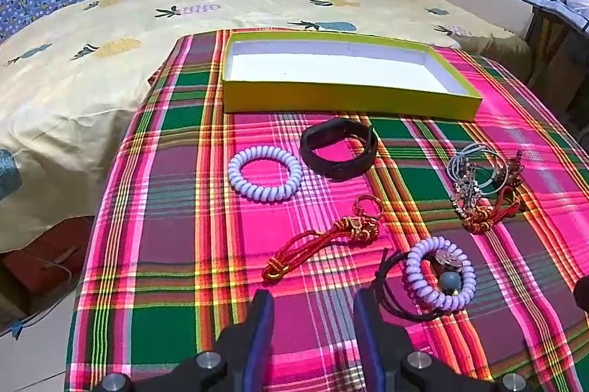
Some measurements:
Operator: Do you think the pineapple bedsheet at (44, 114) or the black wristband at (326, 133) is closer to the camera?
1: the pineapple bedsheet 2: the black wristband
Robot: 2
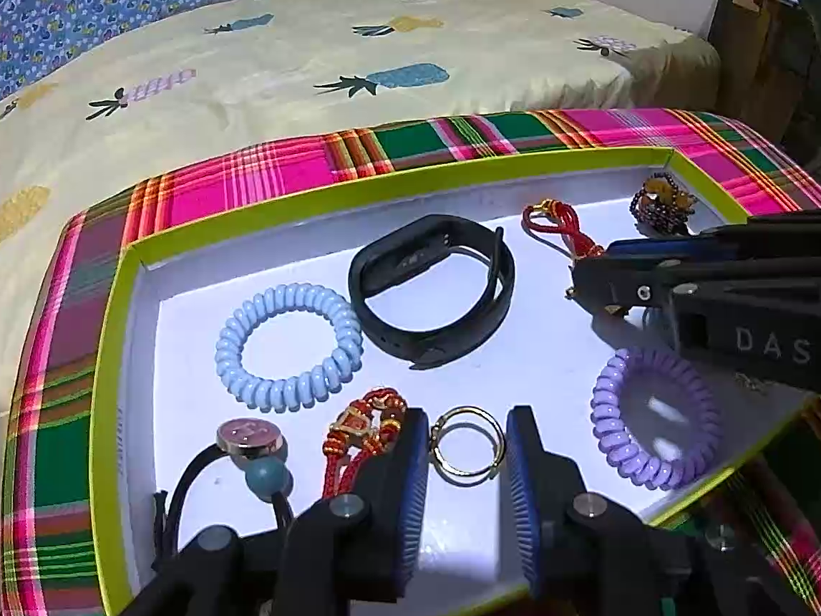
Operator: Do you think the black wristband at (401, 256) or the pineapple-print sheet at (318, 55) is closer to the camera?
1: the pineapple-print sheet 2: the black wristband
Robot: 2
